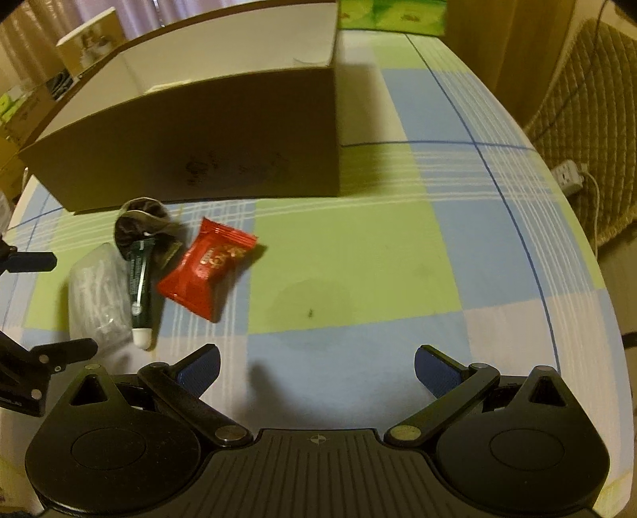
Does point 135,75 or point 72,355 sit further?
point 135,75

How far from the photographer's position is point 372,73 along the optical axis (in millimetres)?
338

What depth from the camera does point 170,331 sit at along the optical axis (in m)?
0.207

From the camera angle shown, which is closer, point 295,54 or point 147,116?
point 147,116

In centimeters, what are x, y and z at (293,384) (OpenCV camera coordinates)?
(-1.5, 7.0, 18.3)

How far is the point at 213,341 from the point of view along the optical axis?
200 mm

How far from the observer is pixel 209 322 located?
8.18 inches

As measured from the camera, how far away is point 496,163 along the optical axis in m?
0.253

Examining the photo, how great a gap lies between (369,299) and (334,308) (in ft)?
0.083

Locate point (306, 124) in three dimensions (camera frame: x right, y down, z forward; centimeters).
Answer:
(-0.7, -10.1, 18.1)

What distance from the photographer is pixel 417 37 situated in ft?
1.329

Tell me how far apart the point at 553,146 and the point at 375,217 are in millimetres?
727

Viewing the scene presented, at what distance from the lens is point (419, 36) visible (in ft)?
1.336

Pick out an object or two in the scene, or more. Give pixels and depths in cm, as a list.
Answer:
- checked tablecloth (358, 255): 22.1 cm
- scrunchie (139, 222): 20.3 cm
- red packet (207, 267): 19.9 cm
- cardboard box (207, 147): 20.2 cm

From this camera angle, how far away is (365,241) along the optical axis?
0.226m

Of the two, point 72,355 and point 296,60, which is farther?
point 296,60

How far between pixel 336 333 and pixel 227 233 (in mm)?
106

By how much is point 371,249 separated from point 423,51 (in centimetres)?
40.7
